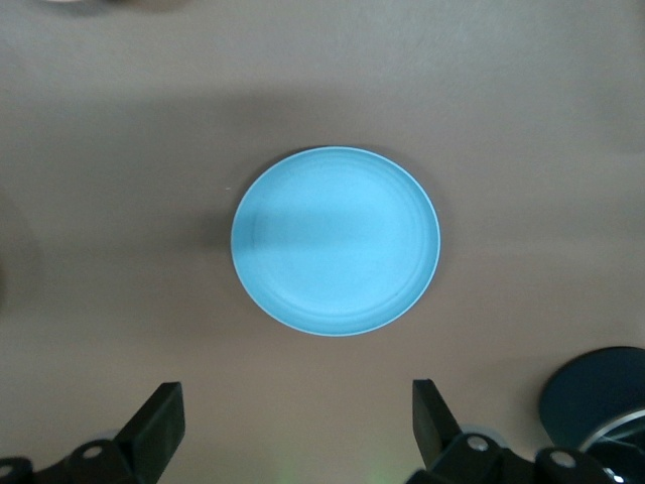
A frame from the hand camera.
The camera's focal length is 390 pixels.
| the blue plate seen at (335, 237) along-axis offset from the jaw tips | 22.8 cm |
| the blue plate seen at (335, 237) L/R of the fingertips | right |
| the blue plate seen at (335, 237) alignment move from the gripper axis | right by 2.3 cm, then up by 4.0 cm |
